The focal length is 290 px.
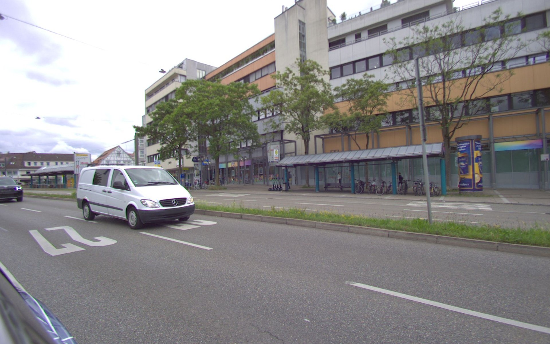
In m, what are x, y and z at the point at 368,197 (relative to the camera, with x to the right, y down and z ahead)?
(7.14, 1.89, 20.82)

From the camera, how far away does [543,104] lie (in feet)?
81.8

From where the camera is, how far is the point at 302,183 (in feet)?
124

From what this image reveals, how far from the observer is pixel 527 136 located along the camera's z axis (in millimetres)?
25125

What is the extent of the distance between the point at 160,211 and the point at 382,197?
1657 cm

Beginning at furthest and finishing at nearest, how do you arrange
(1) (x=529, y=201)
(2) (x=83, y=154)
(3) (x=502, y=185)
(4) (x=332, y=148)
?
(2) (x=83, y=154) > (4) (x=332, y=148) > (3) (x=502, y=185) > (1) (x=529, y=201)

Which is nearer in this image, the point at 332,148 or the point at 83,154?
the point at 332,148

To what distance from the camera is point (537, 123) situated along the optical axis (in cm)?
2472

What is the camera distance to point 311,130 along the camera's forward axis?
106 ft

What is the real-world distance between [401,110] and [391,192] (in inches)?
446

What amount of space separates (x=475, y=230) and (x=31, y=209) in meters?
18.4

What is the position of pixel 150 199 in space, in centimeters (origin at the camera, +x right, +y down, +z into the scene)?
(-369, 84, 878)

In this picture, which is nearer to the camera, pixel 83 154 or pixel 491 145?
pixel 491 145

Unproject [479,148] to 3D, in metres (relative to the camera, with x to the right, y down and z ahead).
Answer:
(14.58, -1.53, 19.96)

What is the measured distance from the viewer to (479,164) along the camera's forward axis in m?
19.9

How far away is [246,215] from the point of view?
942 cm

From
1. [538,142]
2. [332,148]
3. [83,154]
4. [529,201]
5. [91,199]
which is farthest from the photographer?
[83,154]

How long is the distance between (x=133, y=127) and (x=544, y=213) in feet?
120

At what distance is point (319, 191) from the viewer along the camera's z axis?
26446mm

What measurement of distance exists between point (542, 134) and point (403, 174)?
454 inches

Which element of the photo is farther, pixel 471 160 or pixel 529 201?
pixel 471 160

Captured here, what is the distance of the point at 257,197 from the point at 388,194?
10512 mm

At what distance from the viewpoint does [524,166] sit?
25215mm
